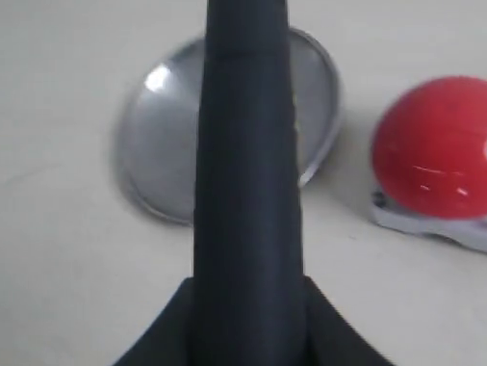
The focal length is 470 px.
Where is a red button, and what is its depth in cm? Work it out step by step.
Position in the image: (458, 147)
Opposite edges: (458, 76), (458, 218)
Apparent span = 218 − 76 = 142 px
True span ≈ 8.0 cm
Distance from the camera = focal length × true span / apparent span = 470 × 8.0 / 142 = 26.5 cm
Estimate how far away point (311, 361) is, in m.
0.08
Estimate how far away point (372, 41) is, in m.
0.40
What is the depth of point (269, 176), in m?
0.09
